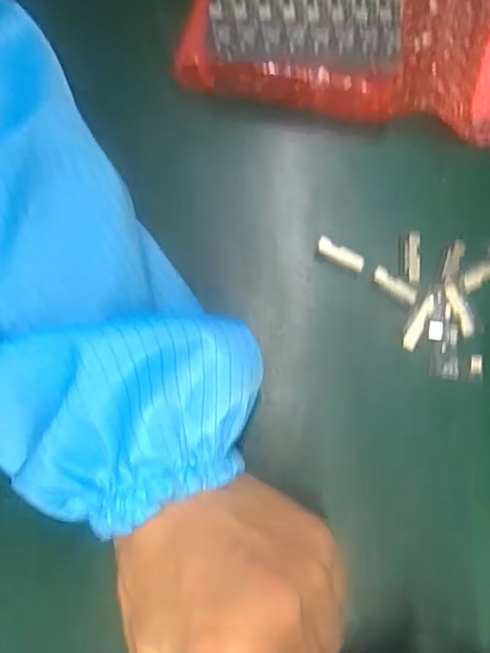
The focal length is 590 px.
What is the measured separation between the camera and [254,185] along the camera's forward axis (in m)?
0.313

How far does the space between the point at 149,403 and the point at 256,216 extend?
0.126 metres

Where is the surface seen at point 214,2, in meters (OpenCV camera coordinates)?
(-0.014, -0.159, 0.311)

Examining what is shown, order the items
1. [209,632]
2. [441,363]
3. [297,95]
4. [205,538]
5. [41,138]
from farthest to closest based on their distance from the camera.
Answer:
[297,95], [441,363], [41,138], [205,538], [209,632]

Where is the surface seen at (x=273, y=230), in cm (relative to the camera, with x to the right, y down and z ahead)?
(1.5, -4.8, 30.5)

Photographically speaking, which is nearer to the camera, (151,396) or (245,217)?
(151,396)

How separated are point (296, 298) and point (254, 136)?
0.091 m

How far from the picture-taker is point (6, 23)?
272mm

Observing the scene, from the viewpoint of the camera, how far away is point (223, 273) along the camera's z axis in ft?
0.982

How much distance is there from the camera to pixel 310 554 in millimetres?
216

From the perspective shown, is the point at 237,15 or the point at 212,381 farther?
the point at 237,15

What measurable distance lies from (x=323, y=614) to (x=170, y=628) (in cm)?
5.8

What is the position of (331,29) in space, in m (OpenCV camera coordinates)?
(0.044, -0.146, 0.304)

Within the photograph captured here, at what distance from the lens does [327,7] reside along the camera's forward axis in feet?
1.007

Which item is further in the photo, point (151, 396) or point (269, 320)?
point (269, 320)

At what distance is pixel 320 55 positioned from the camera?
0.304 metres

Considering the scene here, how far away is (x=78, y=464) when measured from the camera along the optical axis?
0.217 m

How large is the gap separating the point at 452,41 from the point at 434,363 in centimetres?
17.0

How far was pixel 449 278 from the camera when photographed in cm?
28.8

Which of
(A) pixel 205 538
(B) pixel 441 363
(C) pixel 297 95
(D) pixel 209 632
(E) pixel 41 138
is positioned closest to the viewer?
(D) pixel 209 632

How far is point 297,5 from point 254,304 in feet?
0.492

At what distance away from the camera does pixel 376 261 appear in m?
0.295

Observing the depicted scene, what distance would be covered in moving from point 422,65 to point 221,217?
129mm
